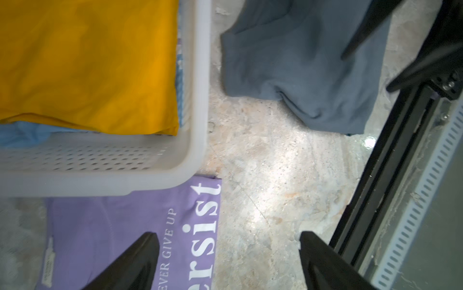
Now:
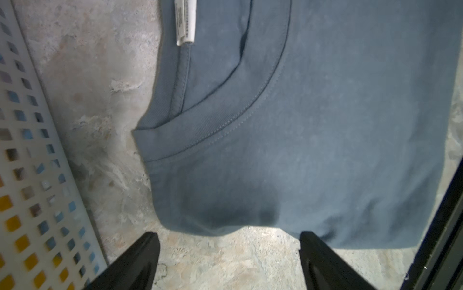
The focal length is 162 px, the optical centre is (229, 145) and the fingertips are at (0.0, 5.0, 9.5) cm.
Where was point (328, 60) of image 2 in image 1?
[327, 23]
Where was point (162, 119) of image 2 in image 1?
[241, 29]
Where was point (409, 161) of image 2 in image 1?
[361, 85]
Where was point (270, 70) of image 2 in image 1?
[300, 18]
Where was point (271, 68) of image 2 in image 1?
[301, 18]
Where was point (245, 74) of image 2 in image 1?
[288, 18]
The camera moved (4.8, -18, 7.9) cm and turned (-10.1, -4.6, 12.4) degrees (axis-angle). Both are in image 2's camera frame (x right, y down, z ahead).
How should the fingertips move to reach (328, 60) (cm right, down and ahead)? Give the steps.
In image 1: (327, 23)
Lens distortion: small, but non-square pixels can throw off triangulation
Depth by eye ≈ 11.7 cm
Right of the camera ≈ 7.2 cm
Down from the camera ≈ -5.8 cm
Offset = (right, down, depth) - fingertips = (7.2, -5.8, 11.7) - (0.0, 5.0, 9.5) = (7.2, -10.8, 2.2) cm
Is that point where the fingertips would close? no
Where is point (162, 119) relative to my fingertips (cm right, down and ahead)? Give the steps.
In image 1: (241, 29)
Lens distortion: small, but non-square pixels can throw off triangulation
Depth by eye ≈ 13.3 cm
Right of the camera = (x - centre x) * depth / focal length = (162 - 229) * 13.3 / 162 = -5.5 cm
Down from the camera = (y - centre y) * depth / focal length = (119 - 145) * 13.3 / 162 = -2.1 cm
Offset = (right, down, depth) - fingertips = (-5.5, -2.1, 13.3) - (0.0, 5.0, 9.5) = (-5.5, -7.1, 3.8) cm
Is that point where the fingertips would close? no
